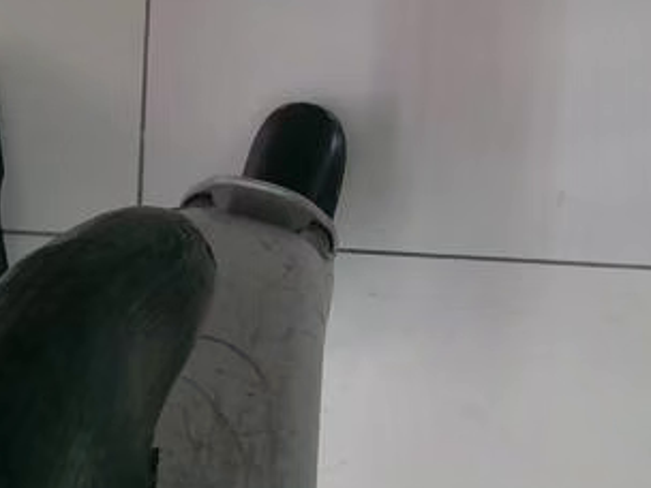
Does the surface at (463, 110) lie beyond 0.3 m of the camera?
Answer:
Yes
What's the camera depth reading for the surface at (258, 163)? Answer in a sentence.
Answer:
The surface at (258, 163) appears at a camera distance of 0.563 m.
the depth at the surface at (613, 294)? Answer in a sentence.
Answer:
Measured from the camera, the surface at (613, 294) is 0.613 m away.
Find the depth of the surface at (16, 103). Answer in a sentence.
Answer:
From where the picture was taken, the surface at (16, 103) is about 0.609 m away.
how far between the surface at (414, 232) and the surface at (416, 97)
Answer in a sentence.
Answer:
A straight line from the surface at (414, 232) to the surface at (416, 97) would be 0.094 m long.
How far from the camera would you say the surface at (416, 97) is? Answer in a sentence.
Answer:
The distance between the lens and the surface at (416, 97) is 0.588 m.
How far off is the surface at (414, 232) from whoever took this picture? Answer in a sentence.
Answer:
From the lens, the surface at (414, 232) is about 0.607 m away.
depth of the surface at (245, 116)
Answer in a sentence.
Answer:
Along the camera's viewing axis, the surface at (245, 116) is 0.598 m out.
